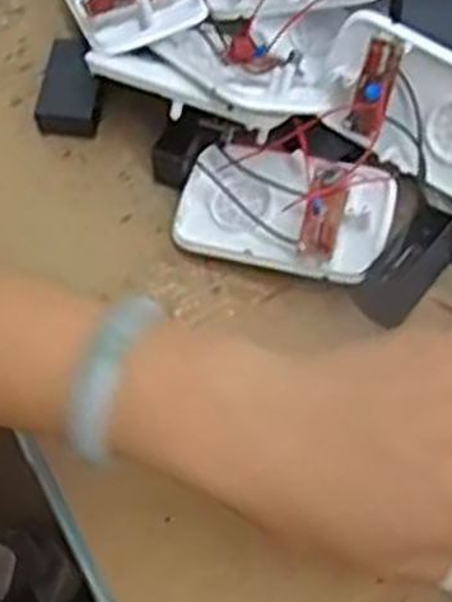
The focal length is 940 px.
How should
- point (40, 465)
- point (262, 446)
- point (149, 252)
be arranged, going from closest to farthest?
1. point (262, 446)
2. point (40, 465)
3. point (149, 252)

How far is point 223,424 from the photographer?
307 mm

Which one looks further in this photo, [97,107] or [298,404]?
[97,107]

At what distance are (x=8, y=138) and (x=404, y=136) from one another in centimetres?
19.3

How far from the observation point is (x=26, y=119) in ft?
1.535

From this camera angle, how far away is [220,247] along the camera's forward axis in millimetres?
421

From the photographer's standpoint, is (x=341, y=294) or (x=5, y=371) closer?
(x=5, y=371)

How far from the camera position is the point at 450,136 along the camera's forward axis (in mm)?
423

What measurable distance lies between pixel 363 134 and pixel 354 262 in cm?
5.9

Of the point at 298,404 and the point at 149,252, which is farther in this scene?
the point at 149,252

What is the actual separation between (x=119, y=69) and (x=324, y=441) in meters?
0.204

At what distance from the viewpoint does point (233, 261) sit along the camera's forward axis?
426 millimetres

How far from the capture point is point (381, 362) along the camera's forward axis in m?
0.316

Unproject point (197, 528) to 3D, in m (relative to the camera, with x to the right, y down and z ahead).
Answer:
(-0.011, 0.092, 0.387)

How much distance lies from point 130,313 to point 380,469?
98 mm

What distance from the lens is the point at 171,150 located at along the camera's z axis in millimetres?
429

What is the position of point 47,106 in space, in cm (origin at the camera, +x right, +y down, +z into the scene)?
(-8.7, -9.5, 45.0)

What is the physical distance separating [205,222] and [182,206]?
0.015m

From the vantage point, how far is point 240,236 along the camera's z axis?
427 millimetres

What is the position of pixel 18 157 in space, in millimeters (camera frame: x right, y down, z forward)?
(-102, -71, 458)

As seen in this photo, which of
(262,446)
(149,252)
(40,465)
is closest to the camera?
(262,446)

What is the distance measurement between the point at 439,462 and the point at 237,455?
6.4cm

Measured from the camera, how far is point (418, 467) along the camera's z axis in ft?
0.994
